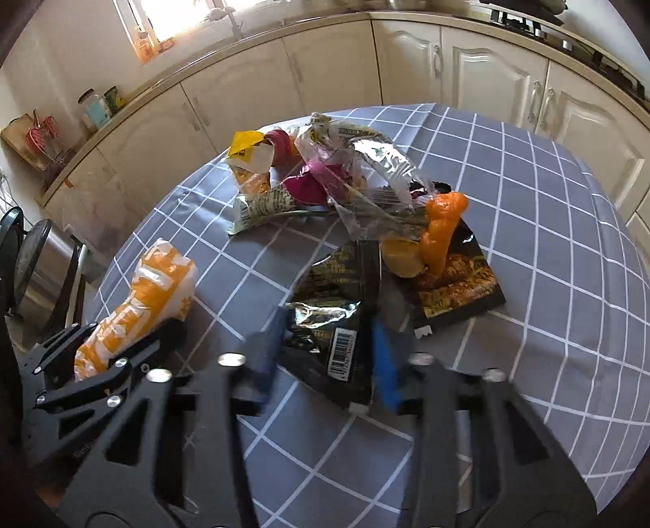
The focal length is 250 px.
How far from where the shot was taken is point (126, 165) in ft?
2.495

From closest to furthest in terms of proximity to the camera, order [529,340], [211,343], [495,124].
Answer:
[529,340] < [211,343] < [495,124]

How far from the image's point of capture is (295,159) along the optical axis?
0.701 ft

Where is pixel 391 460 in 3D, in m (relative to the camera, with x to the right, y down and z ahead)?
(0.031, 0.099, 0.084)

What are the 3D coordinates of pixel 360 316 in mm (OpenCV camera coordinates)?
(14, 26, 100)

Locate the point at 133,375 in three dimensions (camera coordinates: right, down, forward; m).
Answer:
(-0.094, 0.061, 0.084)

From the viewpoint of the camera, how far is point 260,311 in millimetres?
144

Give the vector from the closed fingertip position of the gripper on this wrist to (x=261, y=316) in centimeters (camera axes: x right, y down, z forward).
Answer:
(-4.0, 0.2, 1.3)

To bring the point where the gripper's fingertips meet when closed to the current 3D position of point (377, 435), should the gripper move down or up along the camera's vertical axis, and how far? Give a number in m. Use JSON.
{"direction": "down", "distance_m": 0.051}

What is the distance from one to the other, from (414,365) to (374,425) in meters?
0.050

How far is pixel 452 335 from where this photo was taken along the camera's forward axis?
4.42 inches

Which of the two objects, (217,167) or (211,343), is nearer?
(211,343)

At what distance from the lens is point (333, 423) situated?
101 millimetres

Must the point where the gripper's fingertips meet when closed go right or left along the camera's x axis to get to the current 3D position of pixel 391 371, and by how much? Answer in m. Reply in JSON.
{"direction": "right", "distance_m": 0.020}

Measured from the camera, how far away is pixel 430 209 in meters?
0.107

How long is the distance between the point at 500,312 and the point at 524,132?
221 millimetres

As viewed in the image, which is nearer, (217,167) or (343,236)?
(343,236)

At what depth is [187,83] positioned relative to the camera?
68.2cm

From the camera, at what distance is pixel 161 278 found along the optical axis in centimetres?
12.5

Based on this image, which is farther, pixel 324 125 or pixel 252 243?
pixel 252 243

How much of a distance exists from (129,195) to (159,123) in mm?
361

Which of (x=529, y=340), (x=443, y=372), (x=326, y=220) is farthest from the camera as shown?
(x=326, y=220)

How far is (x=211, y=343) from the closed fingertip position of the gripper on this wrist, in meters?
0.077

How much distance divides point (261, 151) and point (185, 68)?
901mm

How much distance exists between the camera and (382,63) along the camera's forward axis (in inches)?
36.82

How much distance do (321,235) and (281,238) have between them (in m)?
0.029

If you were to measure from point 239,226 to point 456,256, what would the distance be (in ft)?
0.491
